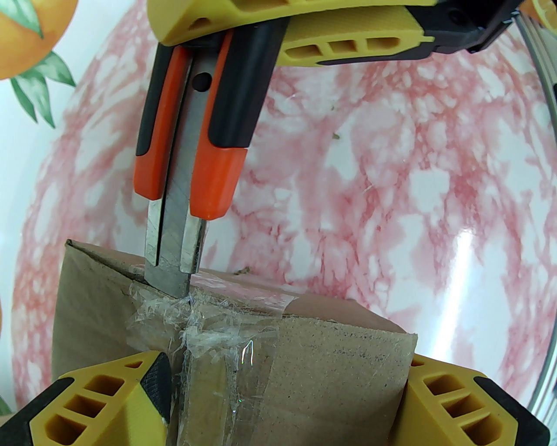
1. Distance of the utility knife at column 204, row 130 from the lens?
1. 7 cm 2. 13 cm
1. 7 cm
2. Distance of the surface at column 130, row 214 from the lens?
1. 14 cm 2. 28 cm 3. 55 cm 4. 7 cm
2. 28 cm
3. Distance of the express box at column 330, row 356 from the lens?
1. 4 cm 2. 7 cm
2. 7 cm
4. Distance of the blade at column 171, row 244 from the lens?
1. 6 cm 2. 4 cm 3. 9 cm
3. 9 cm
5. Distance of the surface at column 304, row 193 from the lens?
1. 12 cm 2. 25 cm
2. 25 cm
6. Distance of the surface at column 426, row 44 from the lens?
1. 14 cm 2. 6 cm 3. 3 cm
2. 6 cm
